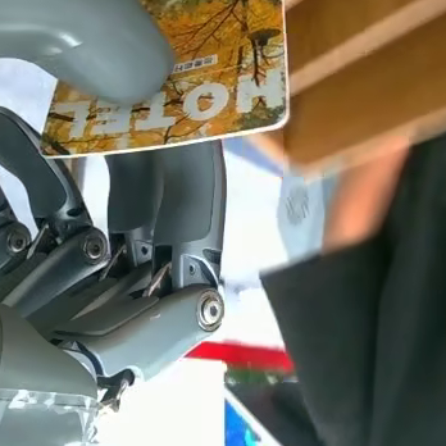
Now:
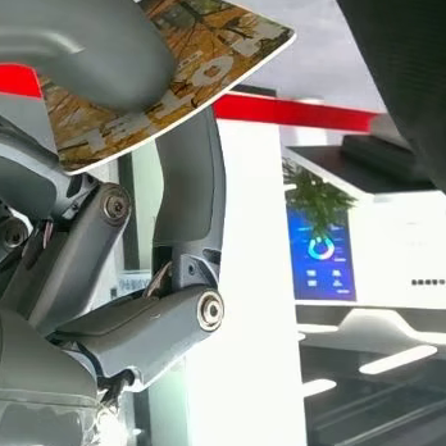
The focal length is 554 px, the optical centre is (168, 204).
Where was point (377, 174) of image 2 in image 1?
[303, 429]
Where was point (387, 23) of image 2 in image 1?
[309, 331]
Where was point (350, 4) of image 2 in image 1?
[280, 307]
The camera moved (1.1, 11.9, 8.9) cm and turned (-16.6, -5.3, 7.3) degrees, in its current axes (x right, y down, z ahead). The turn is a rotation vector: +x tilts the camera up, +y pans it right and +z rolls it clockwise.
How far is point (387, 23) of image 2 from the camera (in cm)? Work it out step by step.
Match in image 1: (309, 331)
Lens distortion: small
Without the rotation = (309, 331) rotated by (16.6, 5.3, -7.3) degrees = (367, 148)
Disparity in y = 148 - 23 = 125 px
Pixels from centre = 148 - 204 = -56 px
Depth = (focal length * move down - pixels from centre * move ahead) / disparity = (554 * 11.9 - (-56) * 8.9) / 125 = (6592.6 - (-498.4)) / 125 = 7091 / 125 = 56.7 cm
